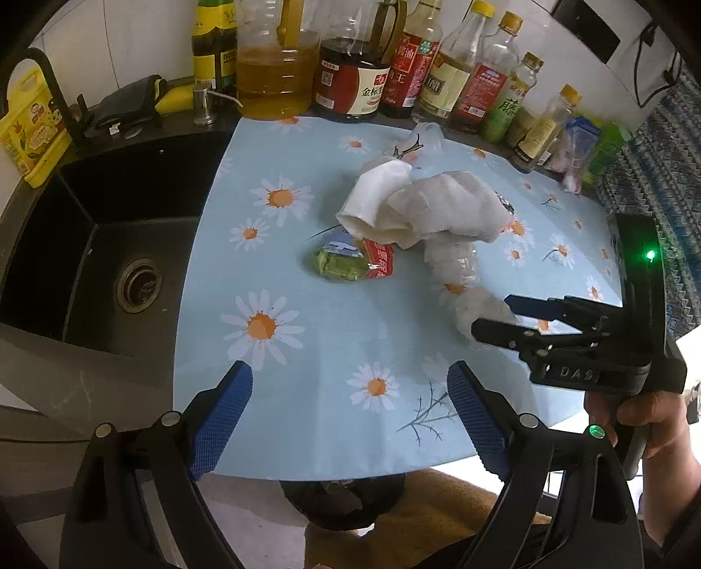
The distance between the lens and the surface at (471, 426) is 3.3in.
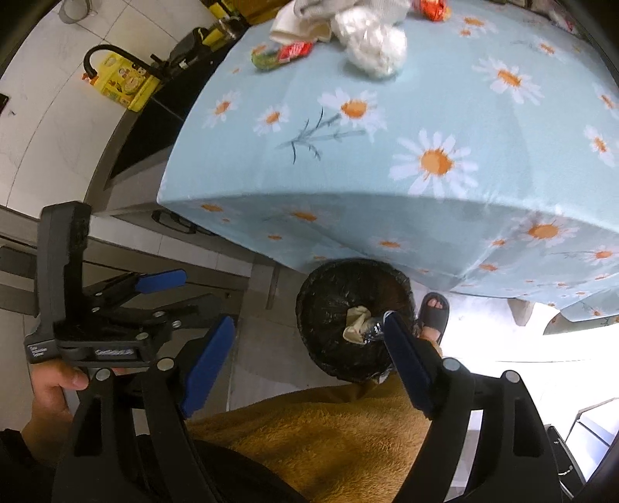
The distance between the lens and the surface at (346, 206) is 6.6in.
